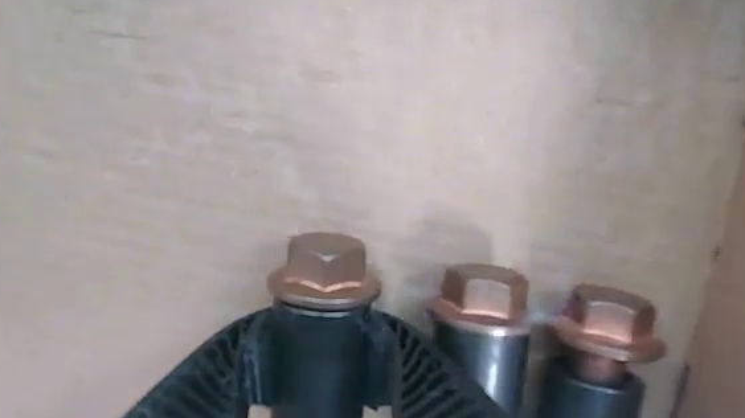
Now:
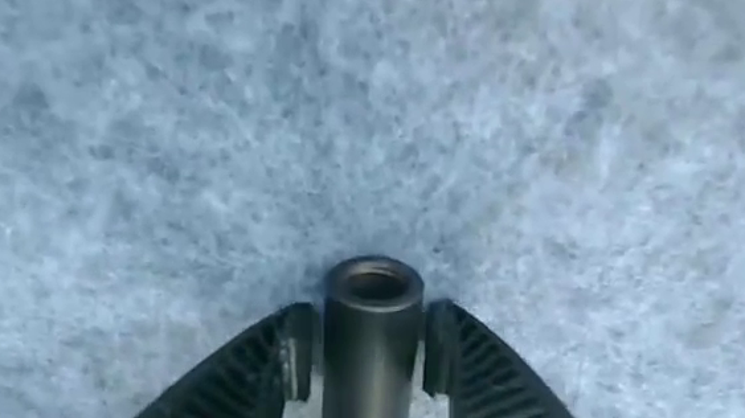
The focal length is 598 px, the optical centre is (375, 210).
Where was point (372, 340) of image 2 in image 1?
moved
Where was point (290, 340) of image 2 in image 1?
on the gripper
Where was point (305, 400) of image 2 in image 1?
on the gripper
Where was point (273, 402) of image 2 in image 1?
on the gripper
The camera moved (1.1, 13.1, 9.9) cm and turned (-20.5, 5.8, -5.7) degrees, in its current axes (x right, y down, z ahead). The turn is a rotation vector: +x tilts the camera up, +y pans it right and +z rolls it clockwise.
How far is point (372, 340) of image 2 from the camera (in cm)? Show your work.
In image 1: it moved, so can't triangulate
Depth by eye: about 10.8 cm
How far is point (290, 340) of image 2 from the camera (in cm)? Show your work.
In image 1: it moves with the camera, so can't triangulate
Depth by eye: about 10.8 cm
